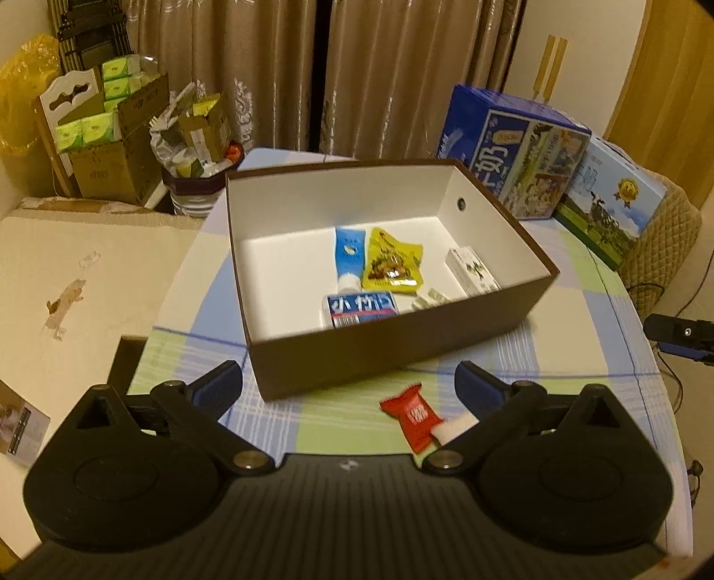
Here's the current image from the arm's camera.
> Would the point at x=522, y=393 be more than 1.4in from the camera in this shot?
Yes
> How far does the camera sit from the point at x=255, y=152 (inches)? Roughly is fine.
25in
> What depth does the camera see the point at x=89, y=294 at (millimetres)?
677mm
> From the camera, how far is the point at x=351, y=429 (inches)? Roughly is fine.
12in
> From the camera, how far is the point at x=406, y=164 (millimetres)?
454mm
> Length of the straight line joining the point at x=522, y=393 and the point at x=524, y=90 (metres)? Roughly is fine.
1.28m
